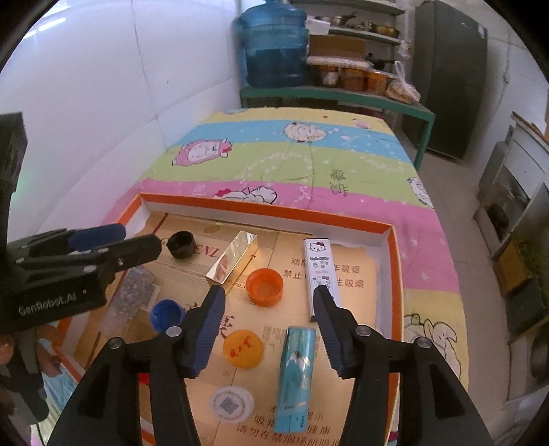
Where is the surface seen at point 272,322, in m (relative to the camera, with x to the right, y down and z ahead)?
(0.001, 0.069, 0.156)

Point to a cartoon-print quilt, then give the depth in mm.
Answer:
[292,161], 312 mm

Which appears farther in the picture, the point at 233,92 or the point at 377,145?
the point at 233,92

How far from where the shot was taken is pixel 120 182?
301 mm

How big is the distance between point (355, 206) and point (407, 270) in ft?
0.330

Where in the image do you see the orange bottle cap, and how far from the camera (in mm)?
(265, 286), 175 mm

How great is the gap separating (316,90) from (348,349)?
84.2 centimetres

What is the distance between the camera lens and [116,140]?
27.0 centimetres

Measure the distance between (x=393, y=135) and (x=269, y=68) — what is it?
1.907ft

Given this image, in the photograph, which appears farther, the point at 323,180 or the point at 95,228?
the point at 323,180

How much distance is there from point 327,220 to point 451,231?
3.721 ft

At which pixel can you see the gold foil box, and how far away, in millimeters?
(232,262), 177 millimeters

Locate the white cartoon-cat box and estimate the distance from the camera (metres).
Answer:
(321, 271), 0.172 metres

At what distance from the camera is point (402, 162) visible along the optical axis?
12.38 inches

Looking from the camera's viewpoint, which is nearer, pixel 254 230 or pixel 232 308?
pixel 232 308

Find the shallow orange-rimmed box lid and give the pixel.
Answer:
(268, 211)

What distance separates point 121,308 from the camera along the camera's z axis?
0.146m

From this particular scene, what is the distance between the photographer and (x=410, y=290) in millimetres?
167

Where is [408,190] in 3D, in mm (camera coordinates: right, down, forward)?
(203, -65, 261)

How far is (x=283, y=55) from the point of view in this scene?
1.996 feet

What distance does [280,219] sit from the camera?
0.687 ft

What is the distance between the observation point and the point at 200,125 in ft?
1.579
